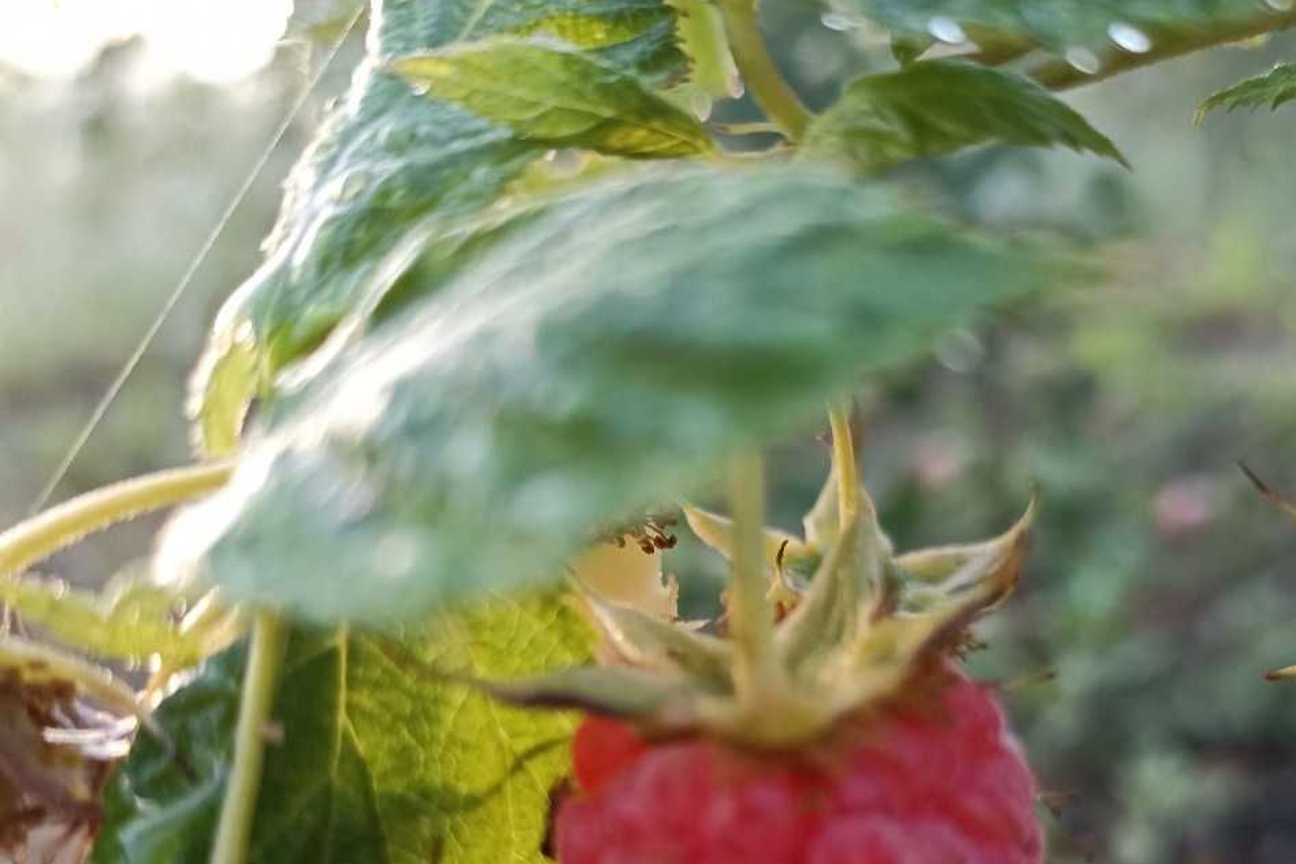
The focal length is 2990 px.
Q: Depth ordering question: the point at (932, 723) in front of the point at (902, 275) relative to the camera? True or false?
A: false
Q: Quick one: depth of the point at (444, 719)? Answer in centimetres.
A: about 13.9 cm
Q: distance camera the green leaf at (580, 381)
Answer in centimetres.
A: about 8.9 cm
Q: For the log: distance between the green leaf at (580, 381) and the point at (918, 278)? Answer in centimetres.
A: about 1.0 cm
Q: So how far away from us is the point at (918, 278) in this picture? Answer in centimetres.
A: about 8.9 cm
